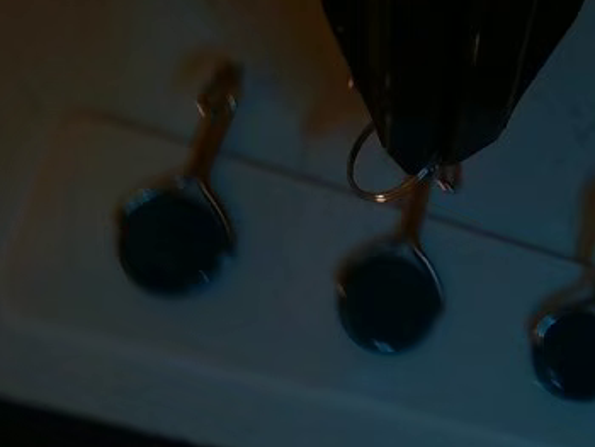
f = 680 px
What distance separates the spot at (264,135) from the camera (millimetres)? Tell me briefly.

I'd say 137 millimetres.

What distance is the spot at (565,345) from the camera at (millimetres)? Tell me briefly.

About 135 millimetres from the camera.

For this image, determine the depth of the hook located at (391,291). (Unit: millimetres) Tell me briefly.

Estimated at 132 millimetres.

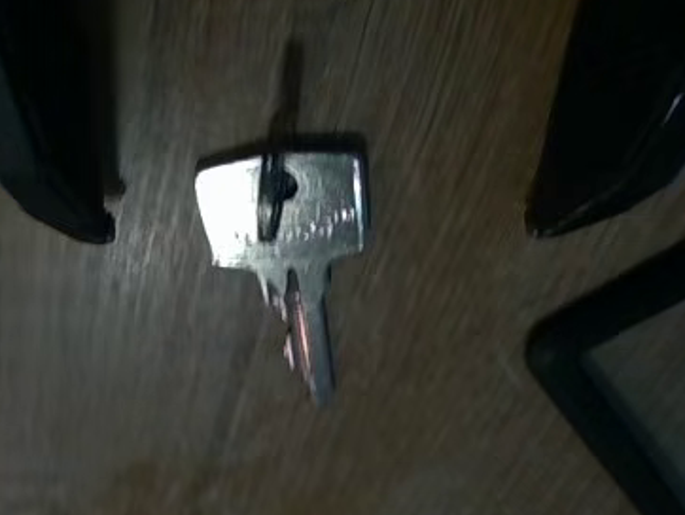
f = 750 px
What distance separates the small silver key located at (290,239) from the camera (millimetres)? Tell me briefly.

I'd say 116 millimetres.

What distance is the spot at (84,351) from the camera at (millimetres)? Tell me briefly.

About 131 millimetres from the camera.

For this image, determine the depth of the spot at (42,313). (Unit: millimetres) Tell me briefly.

Estimated at 126 millimetres.

